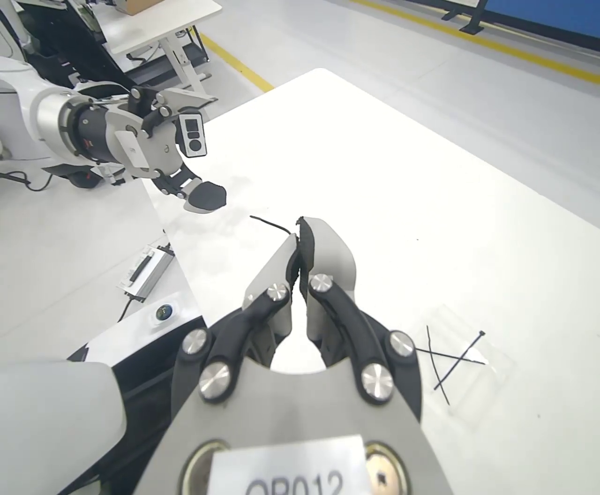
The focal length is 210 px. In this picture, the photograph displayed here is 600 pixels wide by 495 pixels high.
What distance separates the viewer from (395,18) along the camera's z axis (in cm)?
172.0

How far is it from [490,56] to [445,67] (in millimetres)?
309

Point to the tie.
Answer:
(279, 227)

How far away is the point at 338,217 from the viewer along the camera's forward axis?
15.39 inches

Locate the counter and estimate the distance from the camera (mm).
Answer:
[398,186], 402 mm

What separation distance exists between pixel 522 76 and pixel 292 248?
2.044 metres

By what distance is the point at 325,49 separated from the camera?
168.0 centimetres

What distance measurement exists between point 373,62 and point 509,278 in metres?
1.822

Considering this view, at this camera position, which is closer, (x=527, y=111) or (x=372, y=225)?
(x=372, y=225)

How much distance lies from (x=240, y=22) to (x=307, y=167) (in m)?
2.519

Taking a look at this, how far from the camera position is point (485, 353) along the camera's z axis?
28.1 centimetres

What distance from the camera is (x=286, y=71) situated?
5.346ft

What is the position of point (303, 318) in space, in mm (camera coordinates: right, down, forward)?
(-17, 133, 324)

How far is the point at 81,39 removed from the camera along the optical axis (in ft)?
3.705

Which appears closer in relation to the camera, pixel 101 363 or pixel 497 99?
pixel 101 363

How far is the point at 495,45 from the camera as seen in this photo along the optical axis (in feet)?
4.758

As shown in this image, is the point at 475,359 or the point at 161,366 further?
the point at 161,366

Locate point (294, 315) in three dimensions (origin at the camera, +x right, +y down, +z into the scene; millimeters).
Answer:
(-31, 130, 327)

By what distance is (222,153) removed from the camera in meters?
0.487
